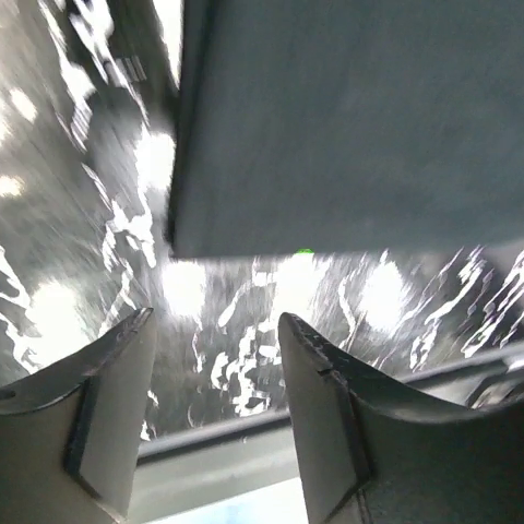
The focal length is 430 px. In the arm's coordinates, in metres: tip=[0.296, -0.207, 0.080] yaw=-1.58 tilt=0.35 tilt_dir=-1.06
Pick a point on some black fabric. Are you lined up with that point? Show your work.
Black fabric: at (347, 124)
Where the gripper would land: (175, 220)
Offset right in the image: about 0.074 m
Offset up in the image: about 0.043 m
Image right, in the arm's axes = (cos(yaw), sin(yaw)) = (cos(-1.58), sin(-1.58)) = (-0.009, -1.000)
Image up, in the arm's axes = (-sin(yaw), cos(yaw)) = (1.000, -0.009)
Move = offset right * image right + offset up * image up = 0.074 * (-0.009, -1.000) + 0.043 * (1.000, -0.009) = (0.042, -0.074) m
Target = tip + move = (0.296, -0.207) + (0.042, -0.074) = (0.338, -0.281) m
Distance to move = sqrt(0.042^2 + (-0.074)^2) = 0.085 m
Lined up (within 0.02 m)? 0.085 >= 0.02, so no
